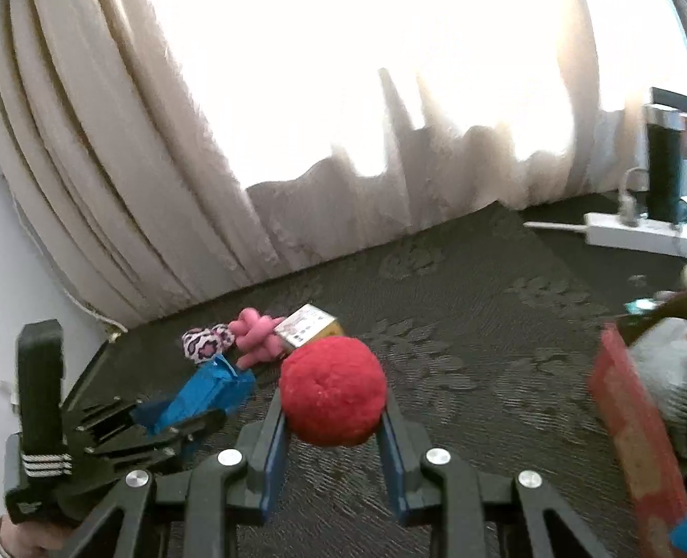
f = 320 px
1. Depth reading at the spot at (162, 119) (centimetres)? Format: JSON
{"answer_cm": 34.8}
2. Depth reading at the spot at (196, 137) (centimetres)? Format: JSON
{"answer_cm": 36.5}
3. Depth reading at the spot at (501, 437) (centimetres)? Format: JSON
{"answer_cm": 17.7}
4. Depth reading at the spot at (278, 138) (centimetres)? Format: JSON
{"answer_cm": 40.3}
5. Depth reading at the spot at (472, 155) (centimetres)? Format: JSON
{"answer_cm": 41.1}
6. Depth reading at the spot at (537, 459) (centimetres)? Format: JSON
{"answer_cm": 15.1}
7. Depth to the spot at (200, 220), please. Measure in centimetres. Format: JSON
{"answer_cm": 44.7}
